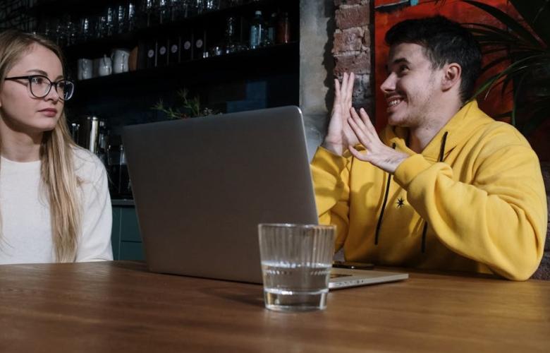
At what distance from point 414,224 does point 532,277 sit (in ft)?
2.23

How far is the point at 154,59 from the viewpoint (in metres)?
3.92

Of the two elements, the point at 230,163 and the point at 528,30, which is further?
the point at 528,30

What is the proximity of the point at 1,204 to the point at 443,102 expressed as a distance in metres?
1.41

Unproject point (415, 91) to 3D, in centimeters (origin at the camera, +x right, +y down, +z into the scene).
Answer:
(45, -27, 190)

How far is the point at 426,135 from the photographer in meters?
1.92

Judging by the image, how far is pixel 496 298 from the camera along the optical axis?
2.86ft

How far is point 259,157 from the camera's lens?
2.85 ft

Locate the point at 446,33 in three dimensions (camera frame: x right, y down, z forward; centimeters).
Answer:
(55, -46, 194)

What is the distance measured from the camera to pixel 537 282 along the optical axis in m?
1.14

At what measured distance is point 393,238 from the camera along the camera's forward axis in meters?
1.73

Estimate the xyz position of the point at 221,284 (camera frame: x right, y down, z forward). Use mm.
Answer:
(-83, 167, 927)

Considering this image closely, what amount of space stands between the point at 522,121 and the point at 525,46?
26 cm

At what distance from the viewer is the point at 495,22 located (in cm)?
226

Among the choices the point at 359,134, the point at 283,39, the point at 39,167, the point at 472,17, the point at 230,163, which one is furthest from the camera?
the point at 283,39

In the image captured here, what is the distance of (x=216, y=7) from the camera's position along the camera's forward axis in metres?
3.62

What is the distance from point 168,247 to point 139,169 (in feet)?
0.48

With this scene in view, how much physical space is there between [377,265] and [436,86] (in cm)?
72

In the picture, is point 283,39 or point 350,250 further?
point 283,39

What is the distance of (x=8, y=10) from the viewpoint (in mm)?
5016

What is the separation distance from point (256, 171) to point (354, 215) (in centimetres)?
101

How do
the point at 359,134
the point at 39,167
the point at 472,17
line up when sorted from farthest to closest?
the point at 472,17, the point at 39,167, the point at 359,134

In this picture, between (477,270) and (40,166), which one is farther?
(40,166)
